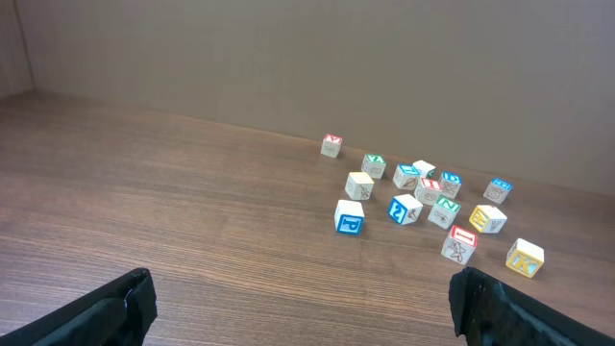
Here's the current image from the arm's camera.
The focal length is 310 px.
Tell me the distance between the camera and the spot at pixel x=517, y=106. Report lengths in inches. Answer in JSON. Answer: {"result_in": 22.9}
Tell me the distance between the camera and the spot at pixel x=446, y=35. Report lengths in inches. Answer in JSON. Answer: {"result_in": 20.8}
Tell me the distance between the camera and the spot at pixel x=302, y=314. Report lengths in inches. Answer in JSON. Answer: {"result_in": 11.1}
Tell me the distance between the camera and the spot at pixel x=183, y=230. Report lengths in inches. Answer in JSON. Answer: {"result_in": 13.6}
Tell me the distance between the camera and the spot at pixel x=96, y=215. Report lengths in inches. Answer in JSON. Answer: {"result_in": 13.4}
Tell me the distance between the camera and the spot at pixel x=596, y=210. Report lengths in inches. Answer in JSON. Answer: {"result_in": 23.0}
Taking 40 inches as the threshold, is the spot at pixel x=544, y=50 beyond it from the camera? Answer in JSON. Answer: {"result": false}
How far off is the spot at pixel x=183, y=230 from the spot at pixel x=596, y=210? Report lengths in inches. Answer in JSON. Answer: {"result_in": 28.5}
